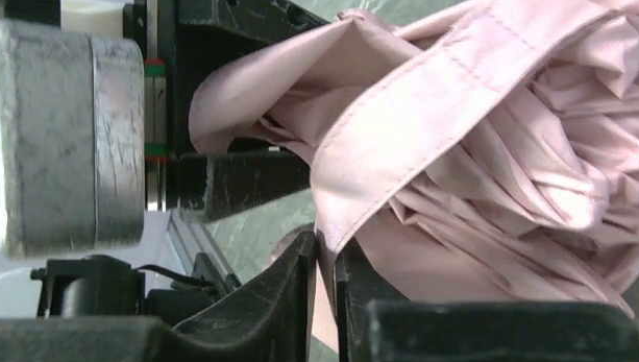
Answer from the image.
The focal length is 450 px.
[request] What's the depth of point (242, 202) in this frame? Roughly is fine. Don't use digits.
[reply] Fifteen centimetres
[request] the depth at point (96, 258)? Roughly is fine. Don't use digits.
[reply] Thirty-eight centimetres
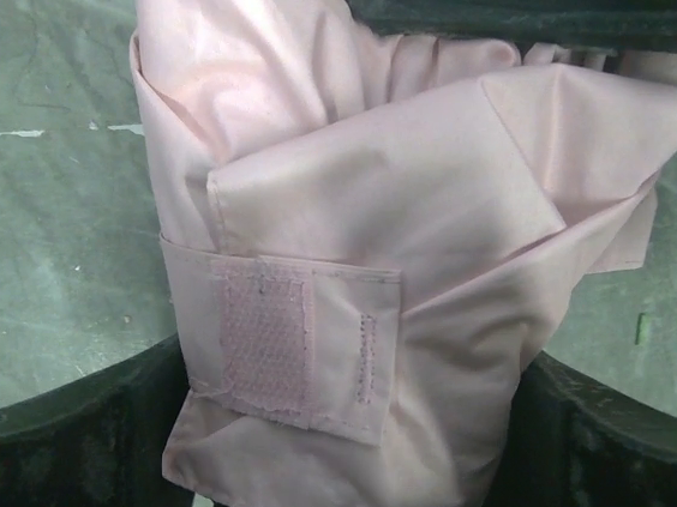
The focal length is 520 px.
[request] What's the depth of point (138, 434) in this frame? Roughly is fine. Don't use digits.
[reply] Ten centimetres
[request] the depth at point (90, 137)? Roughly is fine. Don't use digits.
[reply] Fourteen centimetres
